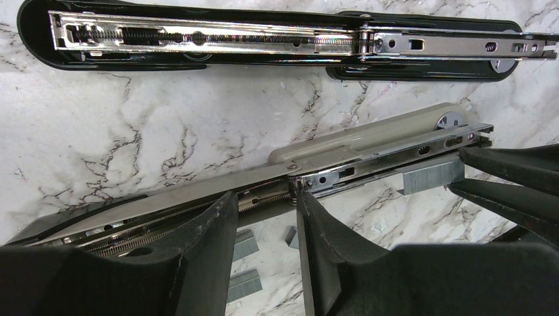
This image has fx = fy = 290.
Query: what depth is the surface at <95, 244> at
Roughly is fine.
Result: 13 cm
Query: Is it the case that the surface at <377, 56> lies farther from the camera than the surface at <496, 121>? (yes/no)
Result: no
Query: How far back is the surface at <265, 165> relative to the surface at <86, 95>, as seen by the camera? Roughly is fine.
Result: 4 cm
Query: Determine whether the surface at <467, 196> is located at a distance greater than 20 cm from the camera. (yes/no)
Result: no
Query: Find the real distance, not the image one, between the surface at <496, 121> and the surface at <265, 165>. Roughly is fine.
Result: 20 cm
